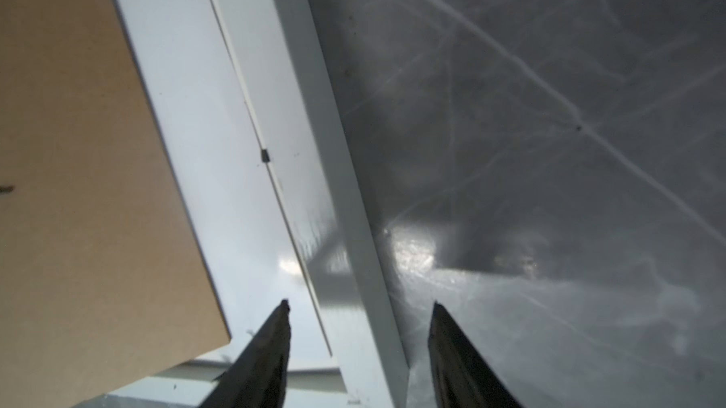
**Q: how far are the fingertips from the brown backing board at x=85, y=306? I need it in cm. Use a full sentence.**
From the fingertips, the distance to the brown backing board comes to 12.4 centimetres.

